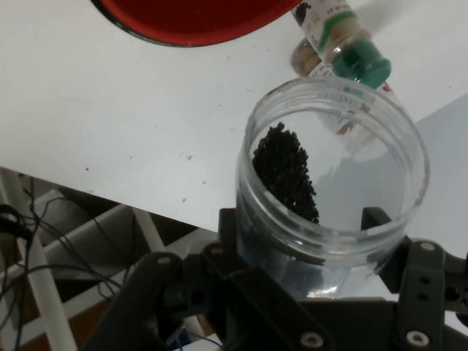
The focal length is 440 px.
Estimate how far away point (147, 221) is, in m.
1.273
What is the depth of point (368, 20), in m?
0.441
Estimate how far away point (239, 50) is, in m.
0.385
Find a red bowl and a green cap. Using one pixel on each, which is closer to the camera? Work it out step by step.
Red bowl: pixel (166, 22), depth ≈ 23.9 cm
Green cap: pixel (361, 63), depth ≈ 29.7 cm
Compare the depths: 23.9 < 29.7
Closer: red bowl
